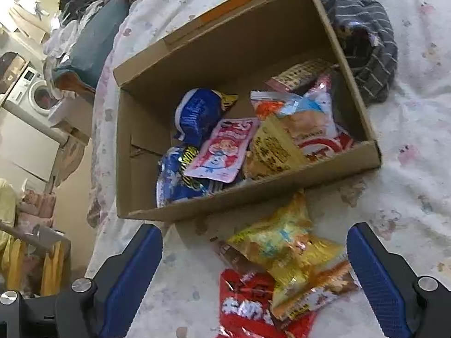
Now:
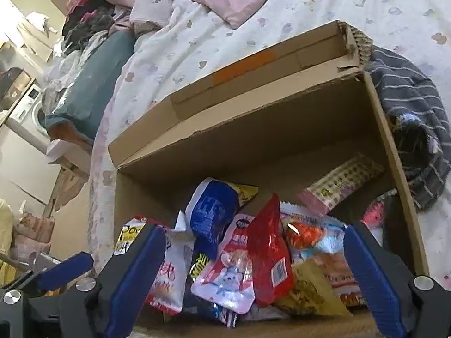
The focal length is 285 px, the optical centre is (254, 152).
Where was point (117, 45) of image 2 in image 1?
[113, 10]
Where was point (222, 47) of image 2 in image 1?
[209, 3]
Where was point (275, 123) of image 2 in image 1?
[245, 32]
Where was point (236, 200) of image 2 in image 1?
[219, 103]
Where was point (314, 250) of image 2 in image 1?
[277, 115]
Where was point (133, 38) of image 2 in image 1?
[128, 3]
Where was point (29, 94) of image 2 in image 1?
[24, 77]
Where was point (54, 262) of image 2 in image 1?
[57, 235]
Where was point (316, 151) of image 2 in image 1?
[284, 61]
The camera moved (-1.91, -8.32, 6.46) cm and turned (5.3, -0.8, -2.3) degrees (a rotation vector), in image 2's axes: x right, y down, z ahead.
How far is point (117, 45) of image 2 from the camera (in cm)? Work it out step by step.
Match in image 1: (113, 10)
Lens distortion: too large to triangulate
Depth ≈ 71.2 cm
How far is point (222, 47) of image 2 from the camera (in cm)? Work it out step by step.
Match in image 1: (209, 3)
Lens distortion: too large to triangulate
Depth ≈ 61.6 cm
